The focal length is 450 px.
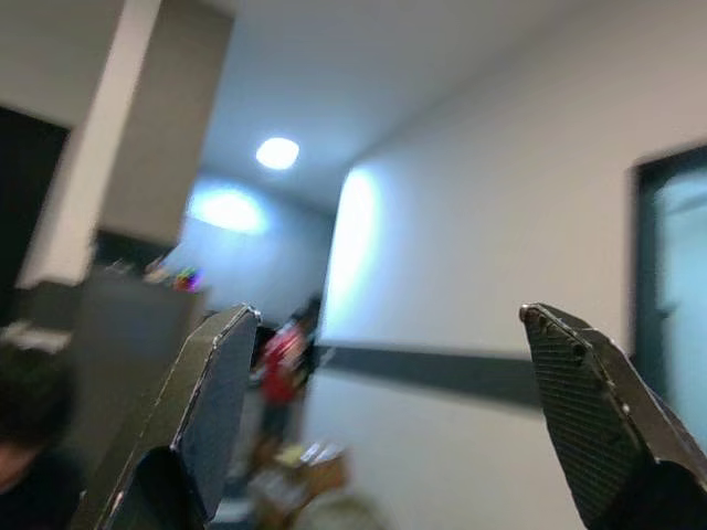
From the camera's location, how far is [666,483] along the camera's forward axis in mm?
64

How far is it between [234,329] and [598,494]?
7.2 centimetres

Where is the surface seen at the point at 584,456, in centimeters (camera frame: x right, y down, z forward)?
(4.1, 3.4, 7.8)

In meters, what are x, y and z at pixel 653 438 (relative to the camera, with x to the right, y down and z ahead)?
(0.043, 0.026, 0.064)

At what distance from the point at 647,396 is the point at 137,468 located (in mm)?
77

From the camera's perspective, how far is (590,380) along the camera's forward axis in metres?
0.08

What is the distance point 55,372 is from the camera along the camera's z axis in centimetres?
80.0

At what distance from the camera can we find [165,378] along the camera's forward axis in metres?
0.07

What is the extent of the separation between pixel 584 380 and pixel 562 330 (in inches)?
0.47

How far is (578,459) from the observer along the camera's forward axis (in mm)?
81

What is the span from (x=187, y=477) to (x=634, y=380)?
0.241ft

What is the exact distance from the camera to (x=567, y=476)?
0.09 metres

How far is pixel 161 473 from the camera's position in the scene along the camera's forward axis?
65 mm

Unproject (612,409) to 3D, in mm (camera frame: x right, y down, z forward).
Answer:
(41, 23, 71)

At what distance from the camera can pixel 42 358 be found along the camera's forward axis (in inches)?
31.73

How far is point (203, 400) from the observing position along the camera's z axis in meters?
0.07
